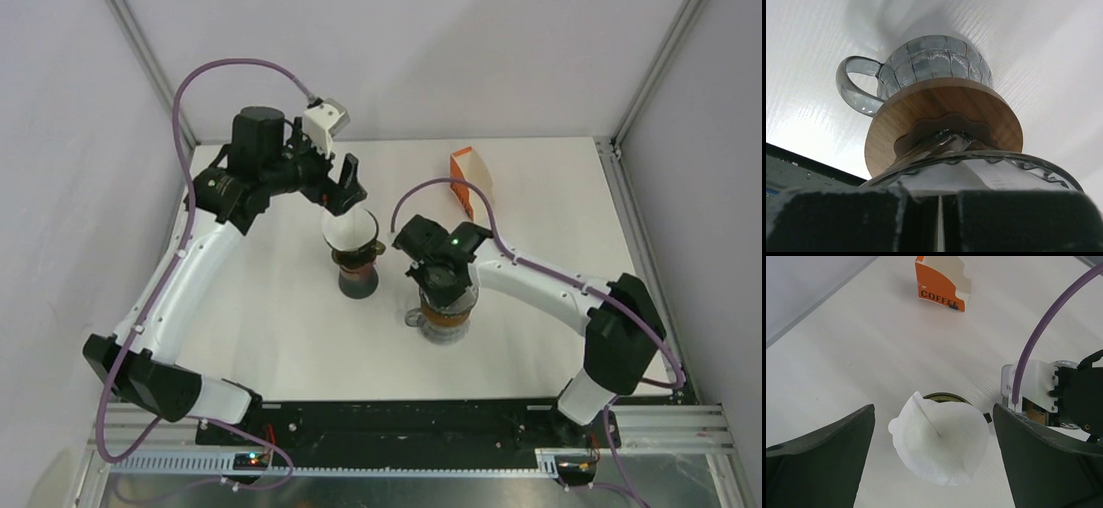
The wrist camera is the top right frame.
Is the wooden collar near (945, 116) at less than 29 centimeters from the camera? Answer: Yep
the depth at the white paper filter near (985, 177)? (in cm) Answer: The depth is 8.0 centimeters.
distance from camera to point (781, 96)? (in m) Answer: Around 0.228 meters.
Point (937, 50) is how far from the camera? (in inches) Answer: Somewhere near 7.3 inches.
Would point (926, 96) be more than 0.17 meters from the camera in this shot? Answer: Nope
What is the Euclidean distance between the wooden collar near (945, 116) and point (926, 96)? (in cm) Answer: 1.6 centimeters or so.
